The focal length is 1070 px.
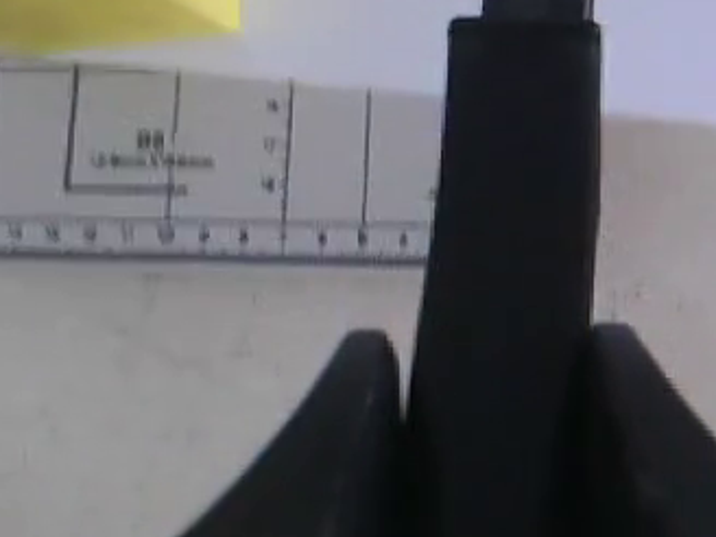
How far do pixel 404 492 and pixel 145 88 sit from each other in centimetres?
20.3

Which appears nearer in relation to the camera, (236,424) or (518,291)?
(518,291)

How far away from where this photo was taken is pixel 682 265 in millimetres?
269

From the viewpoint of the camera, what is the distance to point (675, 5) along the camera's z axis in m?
0.233

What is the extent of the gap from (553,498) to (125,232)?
0.664ft

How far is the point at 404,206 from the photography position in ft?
0.824

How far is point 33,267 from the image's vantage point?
0.323m

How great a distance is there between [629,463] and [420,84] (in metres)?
0.177

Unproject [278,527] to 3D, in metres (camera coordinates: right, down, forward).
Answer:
(-0.005, 0.018, 0.082)

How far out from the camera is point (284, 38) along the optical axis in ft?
0.856

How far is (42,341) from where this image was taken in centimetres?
32.2

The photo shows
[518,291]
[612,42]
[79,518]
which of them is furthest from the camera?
[79,518]

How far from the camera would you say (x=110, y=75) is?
0.274 metres

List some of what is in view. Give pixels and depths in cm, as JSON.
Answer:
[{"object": "cutter blade", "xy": [511, 171], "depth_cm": 10.2}]

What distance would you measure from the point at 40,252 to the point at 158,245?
0.032m

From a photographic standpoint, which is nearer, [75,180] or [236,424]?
[75,180]

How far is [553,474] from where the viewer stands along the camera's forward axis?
0.093 m

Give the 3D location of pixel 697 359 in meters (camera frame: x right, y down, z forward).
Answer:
(0.085, 0.023, 0.268)
